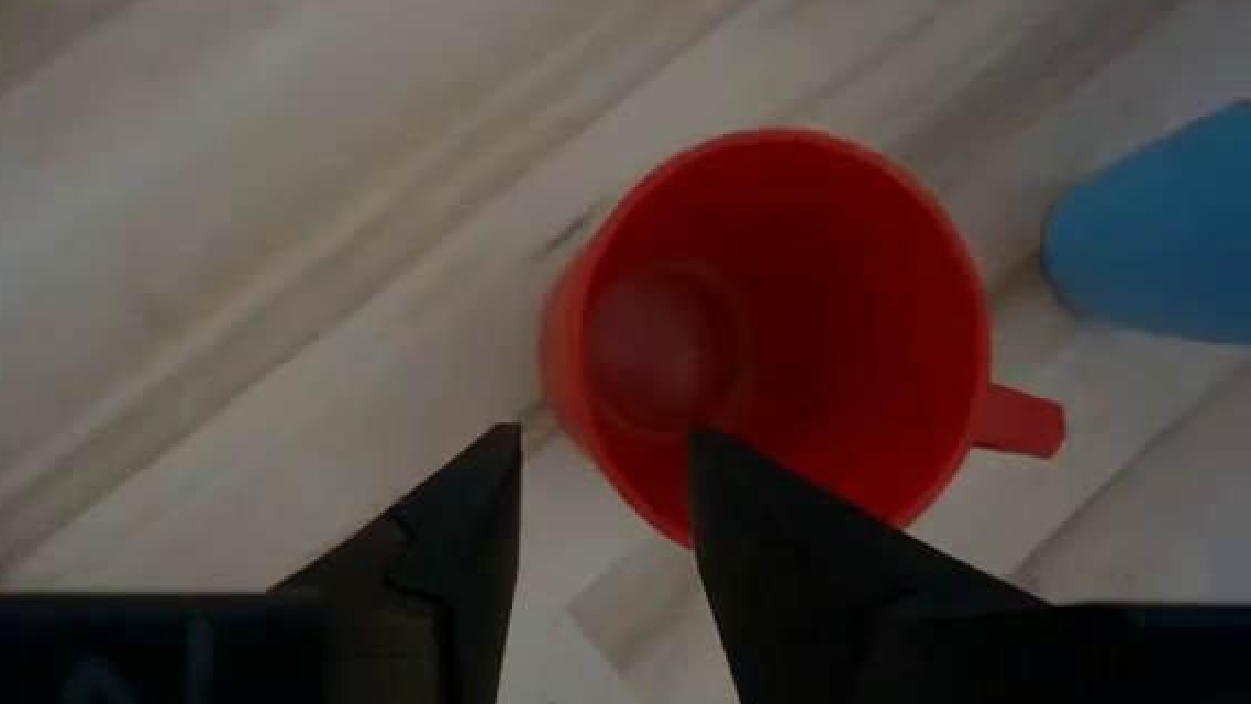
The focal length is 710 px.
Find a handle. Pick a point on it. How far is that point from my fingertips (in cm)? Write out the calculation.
Where the fingertips would meet: at (619, 469), depth ≈ 11.0 cm
Handle: at (1019, 416), depth ≈ 15.2 cm
Forward = object depth − fingertip depth = 15.2 − 11.0 = 4.2 cm
Right of the fingertips ≈ 9.0 cm
Down from the fingertips ≈ -0.4 cm
Distance = √(forward² + right² + down²) = √(4.2² + 9.0² + (-0.4)²) = 9.9 cm
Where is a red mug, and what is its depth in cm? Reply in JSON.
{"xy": [764, 315], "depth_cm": 21.2}
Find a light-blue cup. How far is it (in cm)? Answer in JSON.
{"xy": [1146, 240], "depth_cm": 19.6}
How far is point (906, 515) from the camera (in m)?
0.14
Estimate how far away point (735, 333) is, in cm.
22.2
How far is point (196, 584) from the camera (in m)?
0.21
